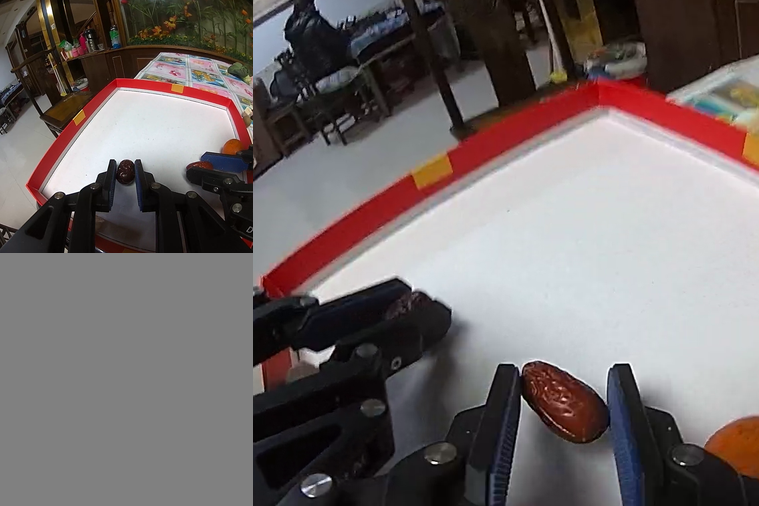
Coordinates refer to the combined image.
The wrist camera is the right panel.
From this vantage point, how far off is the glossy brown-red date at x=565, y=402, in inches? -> About 4.6 in.
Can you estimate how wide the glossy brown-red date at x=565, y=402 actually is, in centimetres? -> Just about 1.7 cm.
